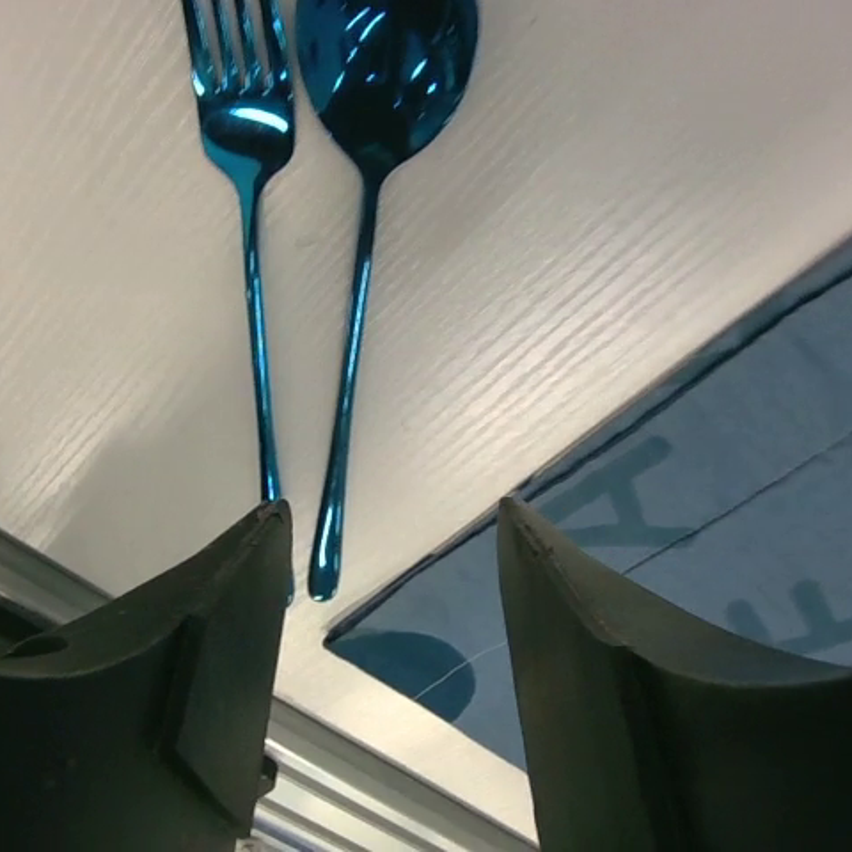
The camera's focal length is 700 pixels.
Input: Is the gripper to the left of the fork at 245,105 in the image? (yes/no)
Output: no
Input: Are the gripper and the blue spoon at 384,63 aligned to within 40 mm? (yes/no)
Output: no
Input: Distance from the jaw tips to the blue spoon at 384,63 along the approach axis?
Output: about 3.2 in
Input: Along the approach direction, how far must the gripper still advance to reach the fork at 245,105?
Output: about 3.4 in
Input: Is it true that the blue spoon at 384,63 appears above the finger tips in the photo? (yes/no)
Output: yes
